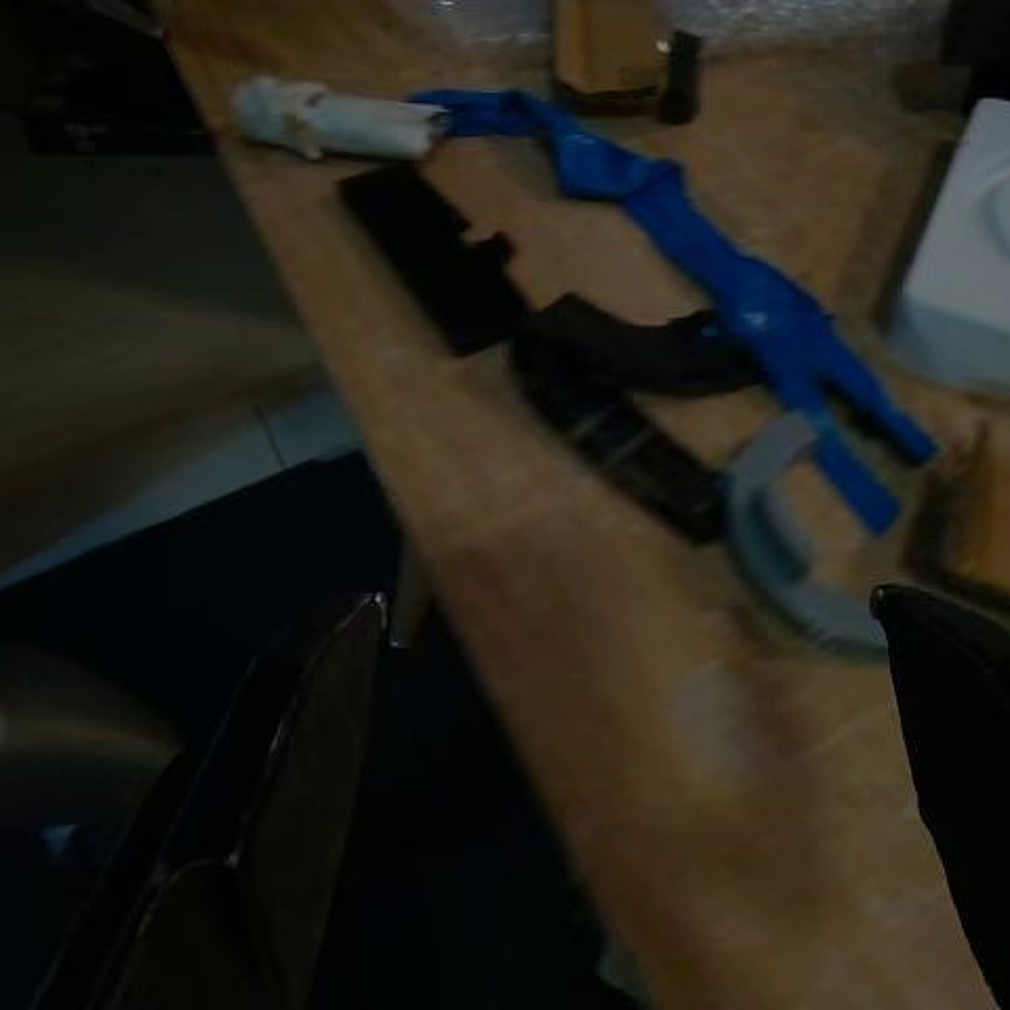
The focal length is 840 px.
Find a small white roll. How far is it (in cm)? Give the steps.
Pixel: (301, 116)
Edges: (234, 105), (432, 144)
Apparent size = sqrt((432 - 234)^2 + (144 - 105)^2) = 202 px
Real size ≈ 7.7 cm
Depth = focal length * real size / apparent size = 840 * 7.7 / 202 = 32.0 cm
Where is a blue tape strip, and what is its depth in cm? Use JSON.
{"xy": [764, 306], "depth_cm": 27.0}
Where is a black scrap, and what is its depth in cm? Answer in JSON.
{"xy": [455, 278], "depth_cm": 27.7}
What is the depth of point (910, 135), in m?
0.341
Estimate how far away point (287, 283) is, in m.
0.281
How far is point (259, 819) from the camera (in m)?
0.067
